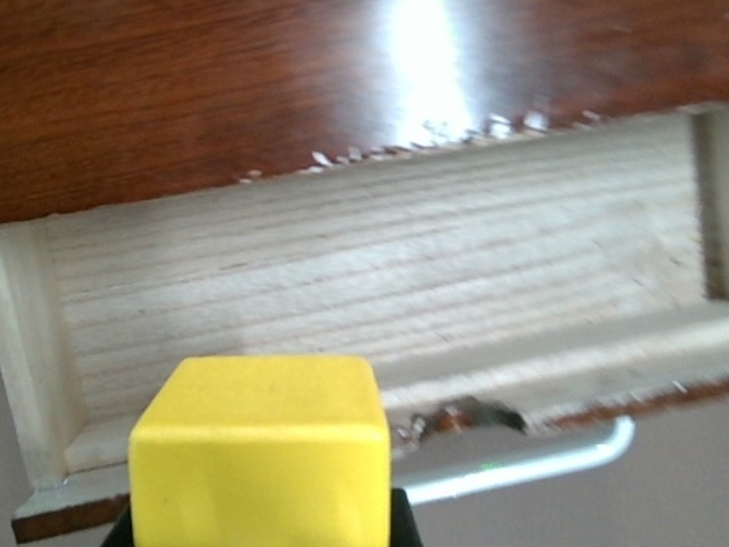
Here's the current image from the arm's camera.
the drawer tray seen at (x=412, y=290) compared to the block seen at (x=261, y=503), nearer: The block.
